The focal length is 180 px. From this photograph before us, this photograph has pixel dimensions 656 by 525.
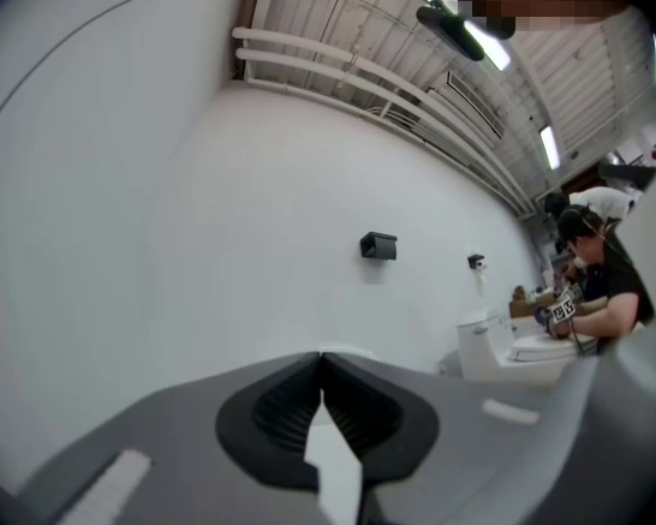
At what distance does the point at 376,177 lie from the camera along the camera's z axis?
1.179 m

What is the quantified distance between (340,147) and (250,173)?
2.244 feet

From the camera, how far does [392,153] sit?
54.75 inches

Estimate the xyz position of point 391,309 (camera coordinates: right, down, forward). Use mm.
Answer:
(325, 240, 896)

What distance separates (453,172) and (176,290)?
279.6 centimetres

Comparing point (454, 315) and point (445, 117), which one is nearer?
point (454, 315)

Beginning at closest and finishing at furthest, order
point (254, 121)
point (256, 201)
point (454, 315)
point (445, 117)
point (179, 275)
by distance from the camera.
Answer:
point (179, 275), point (256, 201), point (254, 121), point (454, 315), point (445, 117)

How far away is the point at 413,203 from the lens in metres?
1.263

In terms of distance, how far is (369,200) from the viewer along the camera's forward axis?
1.071 m

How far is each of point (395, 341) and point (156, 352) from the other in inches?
40.50

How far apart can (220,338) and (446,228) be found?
167.6cm

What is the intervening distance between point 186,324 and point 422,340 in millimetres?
1132

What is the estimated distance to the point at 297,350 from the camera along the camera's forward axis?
25.80 inches

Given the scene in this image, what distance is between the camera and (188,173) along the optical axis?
66.7 cm

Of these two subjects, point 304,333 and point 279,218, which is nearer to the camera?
point 304,333

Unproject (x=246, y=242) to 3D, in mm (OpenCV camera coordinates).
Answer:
(-334, -85, 702)

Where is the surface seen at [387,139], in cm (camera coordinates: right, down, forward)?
(55.7, -111.8, 144.7)

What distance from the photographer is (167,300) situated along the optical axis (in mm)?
509

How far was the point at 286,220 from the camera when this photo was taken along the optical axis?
80.6 cm

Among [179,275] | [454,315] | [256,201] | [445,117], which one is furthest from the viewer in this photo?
[445,117]

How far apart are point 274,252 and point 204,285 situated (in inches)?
12.02

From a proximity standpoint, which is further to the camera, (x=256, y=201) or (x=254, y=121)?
(x=254, y=121)

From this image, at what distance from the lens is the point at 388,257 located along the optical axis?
87.4cm
